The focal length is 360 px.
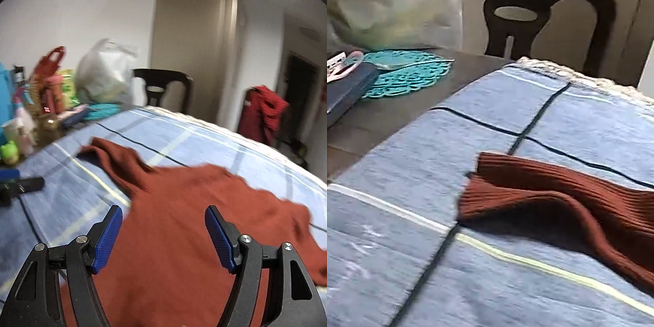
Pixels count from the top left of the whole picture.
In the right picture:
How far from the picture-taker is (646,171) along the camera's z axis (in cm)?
34.5

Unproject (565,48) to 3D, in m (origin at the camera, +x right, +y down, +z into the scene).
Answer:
(0.153, -0.259, 0.760)

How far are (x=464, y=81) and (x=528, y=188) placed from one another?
294mm

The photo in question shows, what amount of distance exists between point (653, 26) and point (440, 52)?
64.1 cm

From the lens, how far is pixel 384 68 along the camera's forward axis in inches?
20.30

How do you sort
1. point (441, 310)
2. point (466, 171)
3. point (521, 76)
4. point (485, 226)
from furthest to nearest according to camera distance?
point (521, 76)
point (466, 171)
point (485, 226)
point (441, 310)

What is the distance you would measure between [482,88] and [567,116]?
11.0cm

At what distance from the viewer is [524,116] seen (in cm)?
40.1

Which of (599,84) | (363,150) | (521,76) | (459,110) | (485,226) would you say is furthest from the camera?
(599,84)

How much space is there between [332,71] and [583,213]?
0.376 m

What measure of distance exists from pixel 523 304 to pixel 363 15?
1.814ft

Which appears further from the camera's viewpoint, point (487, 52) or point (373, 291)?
point (487, 52)

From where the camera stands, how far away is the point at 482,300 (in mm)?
197

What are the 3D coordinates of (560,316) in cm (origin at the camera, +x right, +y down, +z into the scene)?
(4.0, 8.7, 19.1)

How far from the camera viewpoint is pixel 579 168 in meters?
0.329

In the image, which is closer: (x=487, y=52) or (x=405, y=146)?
(x=405, y=146)

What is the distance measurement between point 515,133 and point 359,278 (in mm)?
216

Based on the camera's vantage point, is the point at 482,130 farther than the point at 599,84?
No

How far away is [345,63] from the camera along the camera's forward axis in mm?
463

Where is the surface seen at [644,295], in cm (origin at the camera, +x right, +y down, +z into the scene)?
(10.1, 8.4, 21.0)

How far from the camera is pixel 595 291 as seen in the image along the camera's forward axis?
0.208 metres

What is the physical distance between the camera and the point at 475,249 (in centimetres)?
22.9

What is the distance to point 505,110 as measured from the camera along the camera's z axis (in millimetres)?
406
